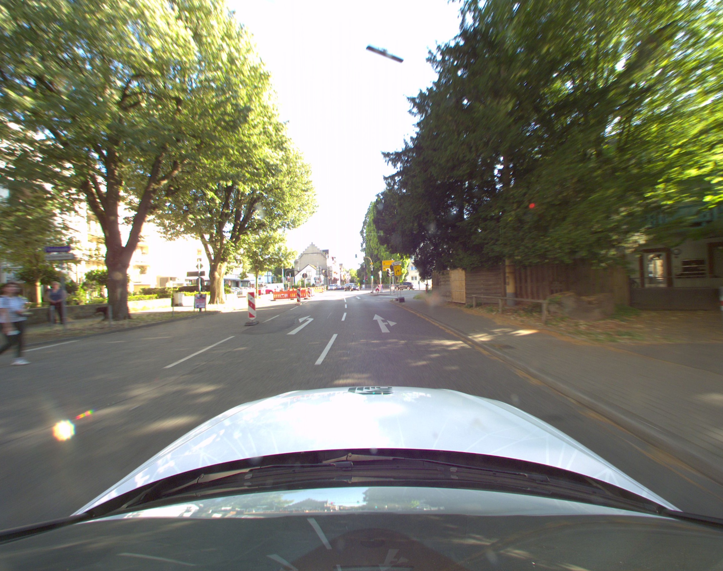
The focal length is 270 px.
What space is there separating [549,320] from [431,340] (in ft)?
12.2

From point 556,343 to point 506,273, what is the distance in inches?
232

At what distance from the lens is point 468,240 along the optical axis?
13.7 metres

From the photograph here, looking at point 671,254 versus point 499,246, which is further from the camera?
point 671,254

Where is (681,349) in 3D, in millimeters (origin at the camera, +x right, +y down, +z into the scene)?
(5342, 1096, 4589)

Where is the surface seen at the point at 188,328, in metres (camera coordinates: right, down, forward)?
(-6.37, 1.59, 9.71)

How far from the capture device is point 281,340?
7.01 m

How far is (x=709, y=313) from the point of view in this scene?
7.30m

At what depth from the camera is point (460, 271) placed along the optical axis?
45.0ft

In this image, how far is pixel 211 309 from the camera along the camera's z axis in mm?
17498

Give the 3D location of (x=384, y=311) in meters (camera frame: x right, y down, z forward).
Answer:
(0.90, 1.33, 13.37)

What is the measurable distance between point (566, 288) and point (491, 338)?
4514 millimetres

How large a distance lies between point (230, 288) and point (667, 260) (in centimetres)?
3807

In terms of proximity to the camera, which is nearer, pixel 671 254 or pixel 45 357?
pixel 45 357

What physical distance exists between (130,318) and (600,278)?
759 inches

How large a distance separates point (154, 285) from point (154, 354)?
34.8 m

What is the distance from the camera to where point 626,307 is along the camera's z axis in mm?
8172

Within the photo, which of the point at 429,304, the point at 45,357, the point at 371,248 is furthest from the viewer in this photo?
the point at 371,248

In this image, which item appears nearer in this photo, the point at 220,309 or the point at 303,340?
the point at 303,340

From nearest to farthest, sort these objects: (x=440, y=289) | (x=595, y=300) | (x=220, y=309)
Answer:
(x=595, y=300) < (x=440, y=289) < (x=220, y=309)

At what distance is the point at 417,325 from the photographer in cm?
892

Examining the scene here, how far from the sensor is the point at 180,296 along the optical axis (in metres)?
21.3

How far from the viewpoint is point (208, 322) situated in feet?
37.4
